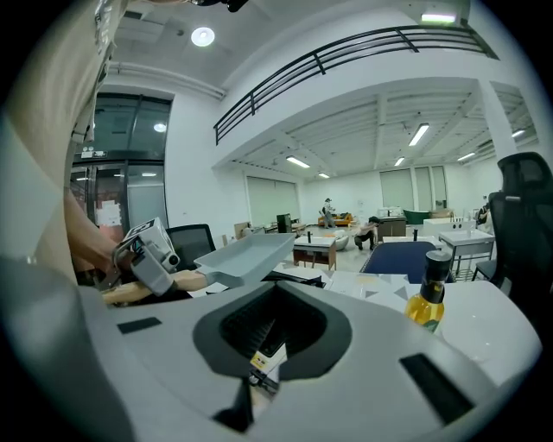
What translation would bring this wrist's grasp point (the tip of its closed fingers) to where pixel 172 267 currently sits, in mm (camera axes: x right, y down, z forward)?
(-192, 38, 93)

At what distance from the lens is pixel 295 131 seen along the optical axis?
248.6 centimetres

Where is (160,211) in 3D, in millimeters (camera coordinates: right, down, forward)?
(-2792, -189, 2498)

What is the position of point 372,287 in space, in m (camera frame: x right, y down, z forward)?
(0.286, 0.205, 0.315)

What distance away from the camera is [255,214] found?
14.643ft

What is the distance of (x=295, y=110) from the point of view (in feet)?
5.085

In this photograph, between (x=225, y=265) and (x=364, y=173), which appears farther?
(x=364, y=173)

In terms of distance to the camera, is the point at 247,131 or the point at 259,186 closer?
the point at 247,131

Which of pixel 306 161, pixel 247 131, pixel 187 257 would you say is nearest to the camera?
pixel 187 257

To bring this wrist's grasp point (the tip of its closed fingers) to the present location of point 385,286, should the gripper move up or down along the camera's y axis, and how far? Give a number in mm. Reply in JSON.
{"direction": "down", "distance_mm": 149}

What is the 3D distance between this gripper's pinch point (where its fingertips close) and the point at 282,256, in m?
0.182

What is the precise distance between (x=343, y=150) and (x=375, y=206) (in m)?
3.025

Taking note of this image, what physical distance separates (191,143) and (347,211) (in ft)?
20.317

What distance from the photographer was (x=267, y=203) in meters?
4.916

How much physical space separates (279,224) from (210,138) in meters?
3.693

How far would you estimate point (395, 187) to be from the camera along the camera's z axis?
436.1 centimetres

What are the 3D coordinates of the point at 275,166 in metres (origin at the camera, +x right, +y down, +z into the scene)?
(-0.082, -1.930, 4.565)

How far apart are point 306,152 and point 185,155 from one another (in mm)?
3224

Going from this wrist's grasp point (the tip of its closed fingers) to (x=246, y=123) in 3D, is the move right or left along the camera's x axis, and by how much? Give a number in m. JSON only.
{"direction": "left", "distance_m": 0.584}

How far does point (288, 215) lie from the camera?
4955 mm

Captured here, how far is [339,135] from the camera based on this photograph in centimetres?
261.0

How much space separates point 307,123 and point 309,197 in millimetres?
4254

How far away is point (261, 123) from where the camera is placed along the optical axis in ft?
6.387

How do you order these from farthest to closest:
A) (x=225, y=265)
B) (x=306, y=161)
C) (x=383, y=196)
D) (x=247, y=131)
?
(x=383, y=196)
(x=306, y=161)
(x=247, y=131)
(x=225, y=265)

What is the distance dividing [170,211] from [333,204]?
5.975 m

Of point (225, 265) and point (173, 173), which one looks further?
point (173, 173)

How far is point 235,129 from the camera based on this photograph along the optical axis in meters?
2.378
